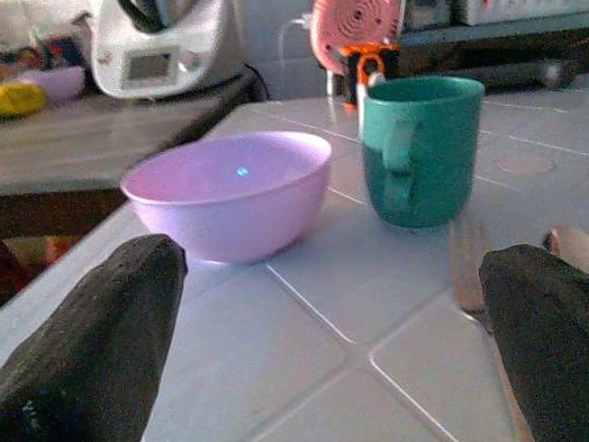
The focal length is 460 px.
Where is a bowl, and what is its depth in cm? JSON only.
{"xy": [234, 198], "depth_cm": 24.6}
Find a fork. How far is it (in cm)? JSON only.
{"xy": [469, 243], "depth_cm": 29.4}
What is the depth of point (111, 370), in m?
0.066
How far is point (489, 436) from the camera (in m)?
0.172
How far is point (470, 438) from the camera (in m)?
0.173
